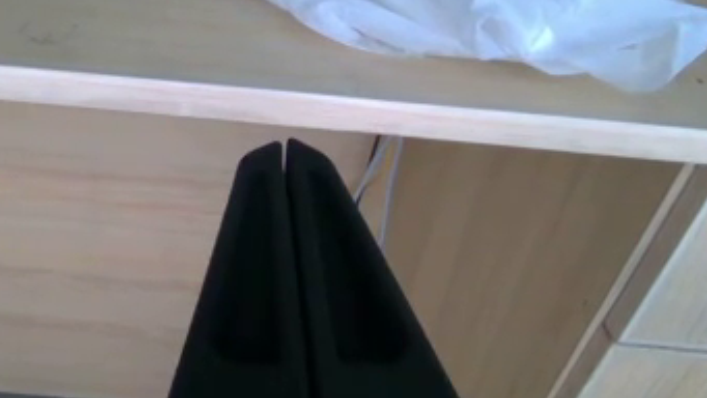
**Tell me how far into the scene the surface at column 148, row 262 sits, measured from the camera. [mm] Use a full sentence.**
The scene depth at the surface at column 148, row 262 is 981 mm.

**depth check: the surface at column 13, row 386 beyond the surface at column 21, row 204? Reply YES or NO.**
YES.

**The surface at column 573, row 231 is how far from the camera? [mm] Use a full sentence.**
In this image, the depth of the surface at column 573, row 231 is roughly 478 mm.

